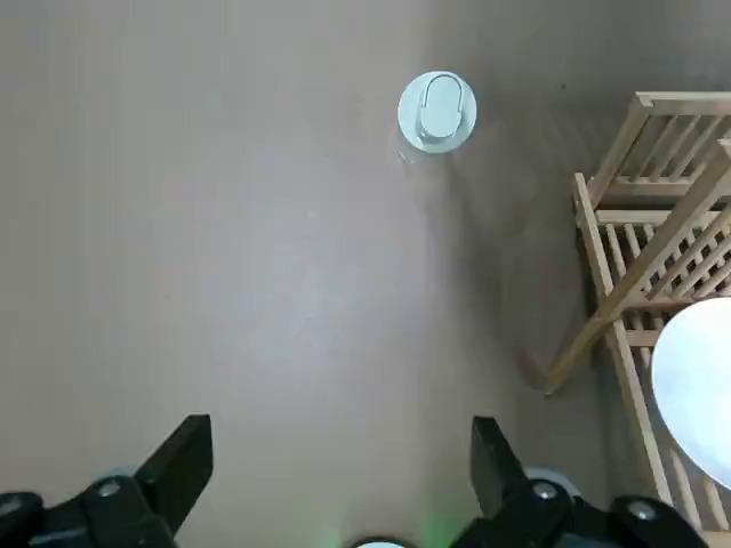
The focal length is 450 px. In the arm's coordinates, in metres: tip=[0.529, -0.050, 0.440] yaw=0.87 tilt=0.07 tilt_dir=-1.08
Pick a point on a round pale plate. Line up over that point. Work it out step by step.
Round pale plate: at (691, 356)
Where the gripper would land: (375, 254)
Error right in the image: about 0.310 m
Error up in the image: about -0.076 m
Image right, in the arm's axes = (cos(yaw), sin(yaw)) = (cos(0.87), sin(0.87)) = (0.645, 0.764)
Image up, in the arm's axes = (-sin(yaw), cos(yaw)) = (-0.764, 0.645)
Move = error right * image right + error up * image up = 0.310 * (0.645, 0.764) + (-0.076) * (-0.764, 0.645) = (0.258, 0.188) m
Target = tip + move = (0.529, -0.050) + (0.258, 0.188) = (0.787, 0.138) m
Distance to move = sqrt(0.258^2 + 0.188^2) = 0.319 m
Lined up to begin with (within 0.02 m)? 0.319 >= 0.02, so no
